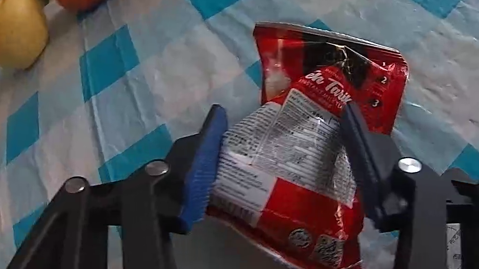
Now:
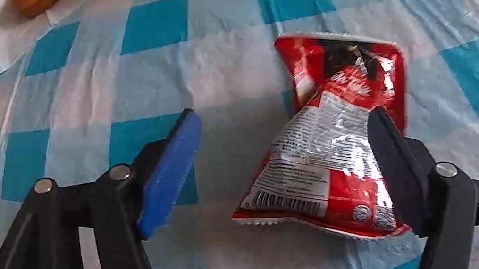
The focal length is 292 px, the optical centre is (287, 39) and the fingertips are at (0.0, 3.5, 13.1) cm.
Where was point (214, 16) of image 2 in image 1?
[54, 107]
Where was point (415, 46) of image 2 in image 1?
[216, 75]
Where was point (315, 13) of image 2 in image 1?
[121, 75]
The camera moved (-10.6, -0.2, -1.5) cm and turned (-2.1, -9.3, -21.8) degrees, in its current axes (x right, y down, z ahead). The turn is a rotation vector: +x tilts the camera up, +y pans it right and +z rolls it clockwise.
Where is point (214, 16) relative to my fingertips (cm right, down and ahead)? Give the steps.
In image 1: (54, 107)
Lens distortion: too large to triangulate
Depth by eye ≈ 21.2 cm
Right of the camera = (x - centre x) · depth / focal length = (214 - 287) · 21.2 / 292 = -5.3 cm
Down from the camera = (y - centre y) · depth / focal length = (16 - 39) · 21.2 / 292 = -1.7 cm
From the fingertips = (right, down, depth) - fingertips = (-5.3, -1.7, 21.2) - (0.0, 3.5, 13.1) = (-5.3, -5.2, 8.1) cm
Is that point where the fingertips would close? no
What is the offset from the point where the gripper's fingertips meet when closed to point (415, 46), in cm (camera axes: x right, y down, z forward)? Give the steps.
In image 1: (216, 75)
Lens distortion: too large to triangulate
Depth by eye ≈ 18.5 cm
Right of the camera ≈ 8.8 cm
Down from the camera ≈ 0.5 cm
From the fingertips = (right, down, depth) - fingertips = (8.8, 0.5, 18.5) - (0.0, 3.5, 13.1) = (8.8, -3.0, 5.4) cm
Is that point where the fingertips would close? no
